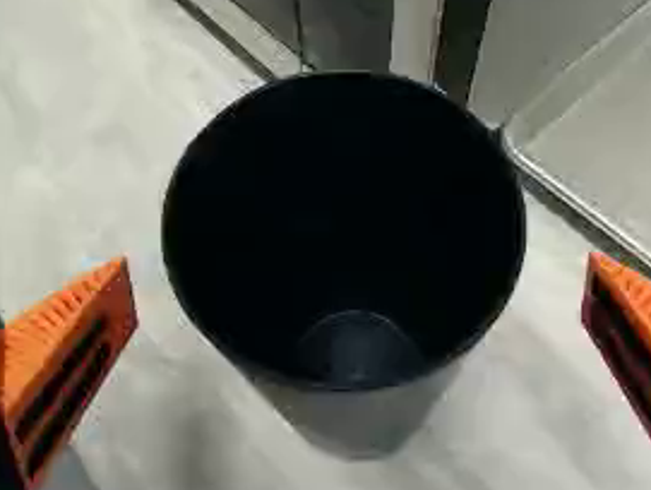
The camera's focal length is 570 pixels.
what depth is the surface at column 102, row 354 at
around 0.173 m
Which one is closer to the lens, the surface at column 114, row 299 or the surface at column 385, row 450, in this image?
the surface at column 114, row 299
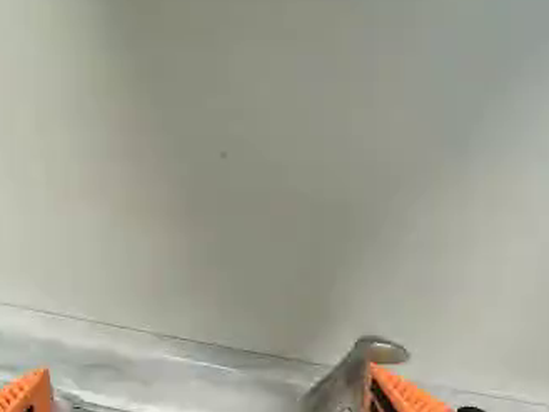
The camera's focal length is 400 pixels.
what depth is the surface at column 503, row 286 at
around 0.302 m
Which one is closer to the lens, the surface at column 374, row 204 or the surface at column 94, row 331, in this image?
the surface at column 374, row 204
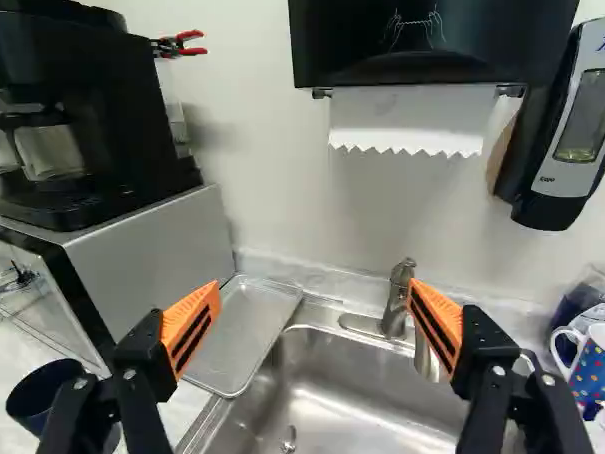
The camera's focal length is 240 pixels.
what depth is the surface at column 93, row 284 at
around 0.385 m
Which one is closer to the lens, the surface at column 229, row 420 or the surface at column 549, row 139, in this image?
the surface at column 549, row 139
